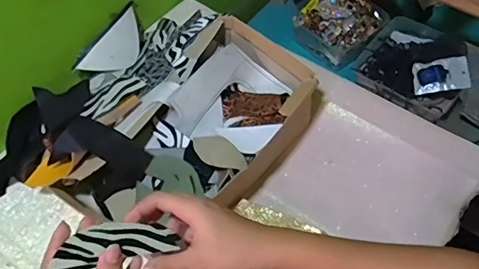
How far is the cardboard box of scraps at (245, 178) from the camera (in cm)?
65.6
